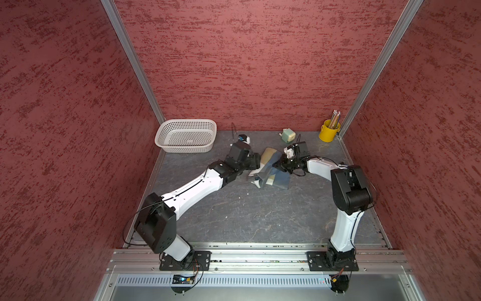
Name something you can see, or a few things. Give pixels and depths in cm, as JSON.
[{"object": "blue beige white patchwork pillowcase", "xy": [266, 174], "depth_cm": 93.5}, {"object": "green pencil sharpener", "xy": [287, 135], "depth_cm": 112.3}, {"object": "white perforated plastic basket", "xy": [195, 135], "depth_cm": 121.1}]
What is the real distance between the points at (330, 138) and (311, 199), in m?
0.461
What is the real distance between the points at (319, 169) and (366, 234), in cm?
45.1
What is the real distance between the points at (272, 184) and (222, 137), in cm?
46.8
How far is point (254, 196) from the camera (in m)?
0.943
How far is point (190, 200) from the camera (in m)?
0.489
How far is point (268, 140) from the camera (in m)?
1.195
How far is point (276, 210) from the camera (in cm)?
89.7
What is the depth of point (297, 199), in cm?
93.9
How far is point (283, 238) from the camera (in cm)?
81.5
